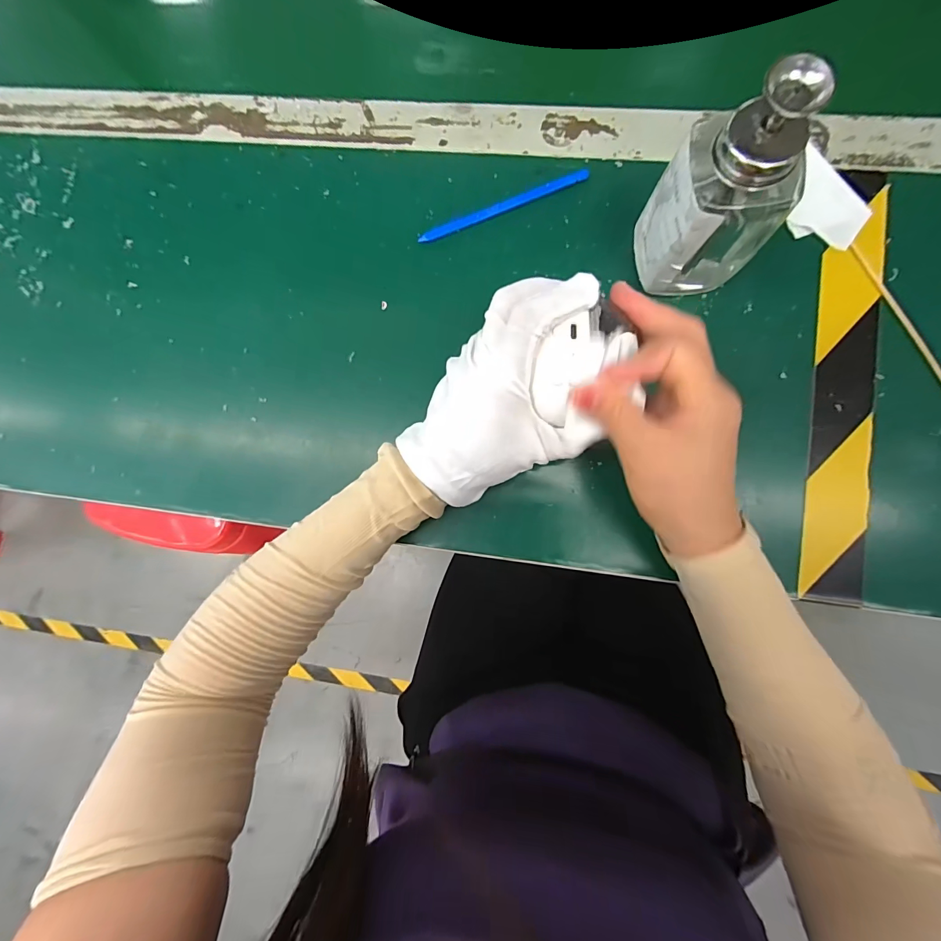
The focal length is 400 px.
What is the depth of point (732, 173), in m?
0.202
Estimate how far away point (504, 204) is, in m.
0.302
